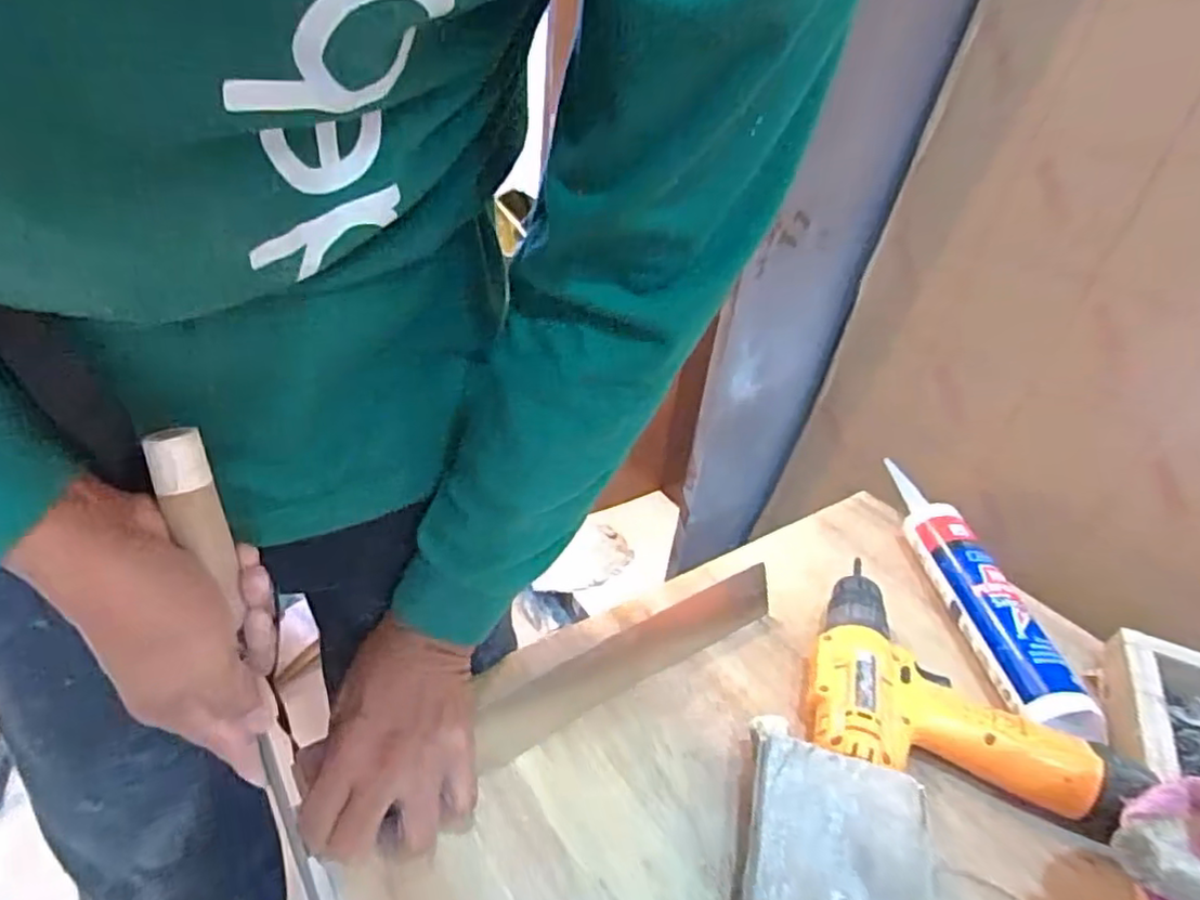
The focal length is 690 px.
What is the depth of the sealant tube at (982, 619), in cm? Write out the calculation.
Endpoints: (885, 458), (1087, 741)
Physical size ≈ 30.7 cm
Size in pixels = sqrt((1087 - 885)^2 + (741 - 458)^2) = 348 px
Depth = focal length * physical size / size in pixels = 690 * 30.7 / 348 = 60.9 cm
